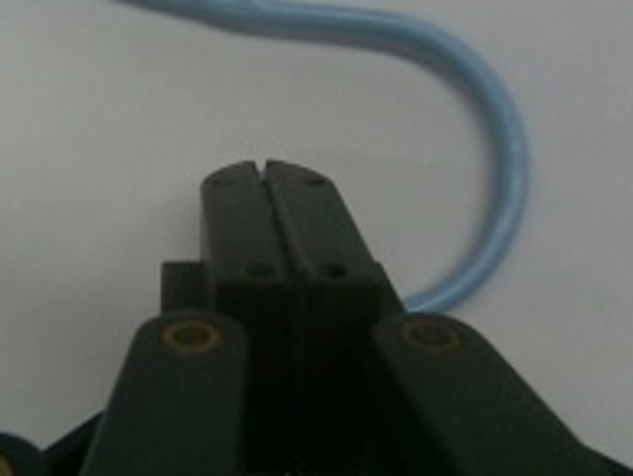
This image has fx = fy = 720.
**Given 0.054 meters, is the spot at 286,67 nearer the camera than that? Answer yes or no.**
no

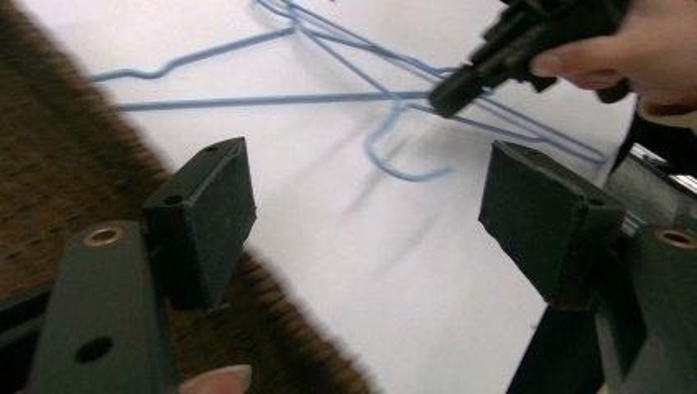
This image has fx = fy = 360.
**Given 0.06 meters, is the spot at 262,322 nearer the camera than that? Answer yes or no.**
no

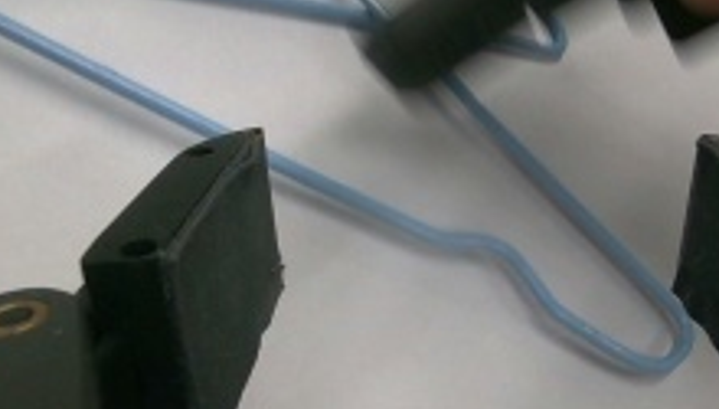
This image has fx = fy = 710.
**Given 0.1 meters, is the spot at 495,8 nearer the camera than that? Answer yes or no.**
no

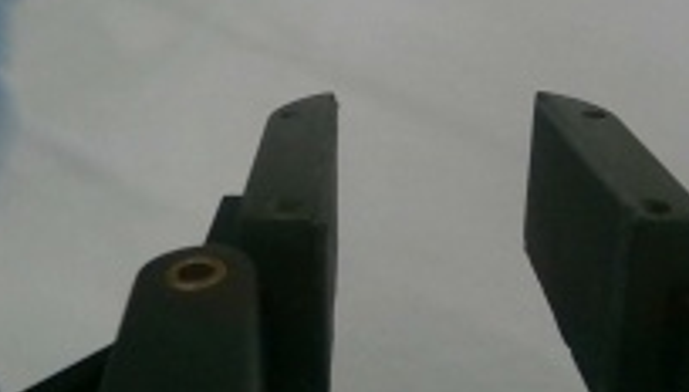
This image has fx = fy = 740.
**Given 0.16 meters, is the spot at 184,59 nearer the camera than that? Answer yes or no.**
no

